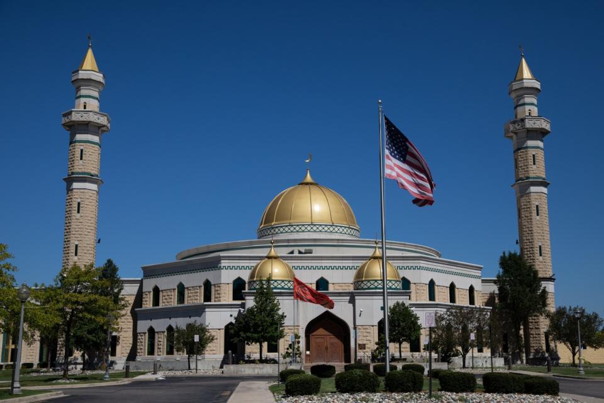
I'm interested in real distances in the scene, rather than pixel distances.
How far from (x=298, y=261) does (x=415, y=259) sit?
927cm

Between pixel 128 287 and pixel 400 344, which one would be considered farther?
pixel 128 287

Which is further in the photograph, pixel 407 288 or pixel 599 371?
pixel 407 288

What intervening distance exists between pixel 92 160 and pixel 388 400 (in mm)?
43389

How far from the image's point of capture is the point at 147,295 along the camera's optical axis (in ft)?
195

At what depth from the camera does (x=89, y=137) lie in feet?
194

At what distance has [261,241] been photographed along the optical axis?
58.3 metres

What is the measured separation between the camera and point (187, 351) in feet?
165

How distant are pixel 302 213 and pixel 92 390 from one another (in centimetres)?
3374

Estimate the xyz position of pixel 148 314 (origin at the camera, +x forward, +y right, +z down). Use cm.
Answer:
(5756, -1266, 934)

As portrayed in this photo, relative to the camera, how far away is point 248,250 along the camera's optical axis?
58.7 m

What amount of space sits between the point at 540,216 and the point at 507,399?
4070 centimetres

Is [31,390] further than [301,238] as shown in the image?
No

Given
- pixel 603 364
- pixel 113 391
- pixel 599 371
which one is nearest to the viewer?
pixel 113 391

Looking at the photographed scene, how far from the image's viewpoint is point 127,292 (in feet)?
204

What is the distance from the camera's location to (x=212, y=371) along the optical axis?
48.1m

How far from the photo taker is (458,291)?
190 ft

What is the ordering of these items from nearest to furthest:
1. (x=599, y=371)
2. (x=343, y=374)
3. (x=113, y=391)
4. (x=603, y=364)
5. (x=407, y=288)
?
1. (x=343, y=374)
2. (x=113, y=391)
3. (x=599, y=371)
4. (x=407, y=288)
5. (x=603, y=364)

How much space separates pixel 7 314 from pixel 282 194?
3549 centimetres

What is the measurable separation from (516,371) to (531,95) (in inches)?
1187

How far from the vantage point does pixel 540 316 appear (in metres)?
59.5

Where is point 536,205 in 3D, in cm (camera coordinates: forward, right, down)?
(6044, 2039, 35)

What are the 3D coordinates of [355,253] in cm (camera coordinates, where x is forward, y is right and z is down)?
(5775, 441, 430)
